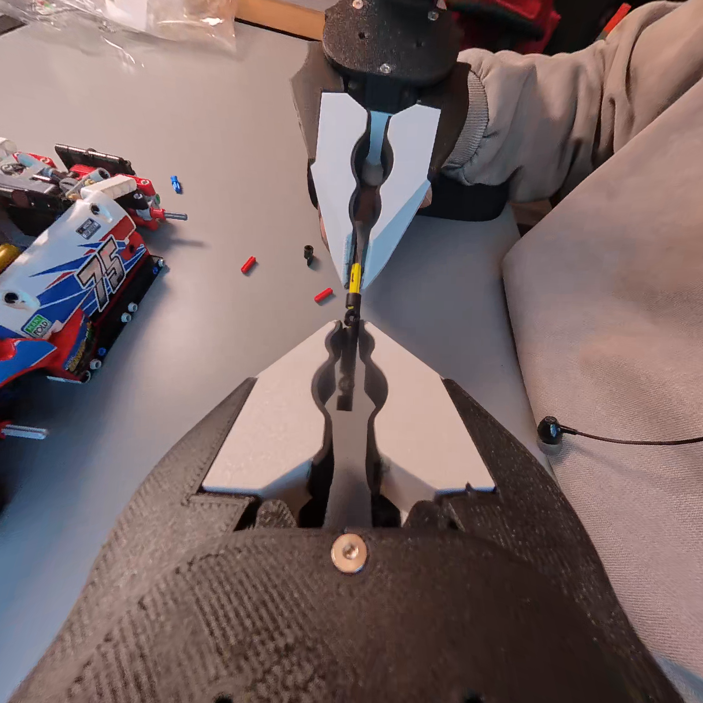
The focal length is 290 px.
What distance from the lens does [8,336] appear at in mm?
125

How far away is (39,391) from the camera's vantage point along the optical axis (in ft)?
0.498

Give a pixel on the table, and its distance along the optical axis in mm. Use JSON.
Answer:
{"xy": [228, 152], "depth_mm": 286}

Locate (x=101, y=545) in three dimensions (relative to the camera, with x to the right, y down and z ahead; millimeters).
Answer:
(-107, 83, 126)

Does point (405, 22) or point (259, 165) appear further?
point (259, 165)

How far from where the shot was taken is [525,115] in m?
0.243

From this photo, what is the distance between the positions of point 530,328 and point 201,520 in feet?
0.729

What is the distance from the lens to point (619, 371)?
16.2 cm

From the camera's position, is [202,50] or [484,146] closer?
[484,146]

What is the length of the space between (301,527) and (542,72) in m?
0.371

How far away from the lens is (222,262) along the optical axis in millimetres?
217

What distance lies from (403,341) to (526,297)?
100 millimetres

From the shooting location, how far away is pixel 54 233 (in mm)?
146

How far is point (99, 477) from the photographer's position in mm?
138

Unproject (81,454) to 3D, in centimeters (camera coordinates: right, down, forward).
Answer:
(-12.9, 4.9, 14.1)

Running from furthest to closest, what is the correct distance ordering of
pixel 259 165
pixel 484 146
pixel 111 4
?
pixel 111 4, pixel 259 165, pixel 484 146

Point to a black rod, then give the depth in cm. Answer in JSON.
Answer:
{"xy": [352, 304], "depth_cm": 14.0}

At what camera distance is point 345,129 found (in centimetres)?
15.1

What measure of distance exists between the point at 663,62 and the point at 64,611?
0.448 metres
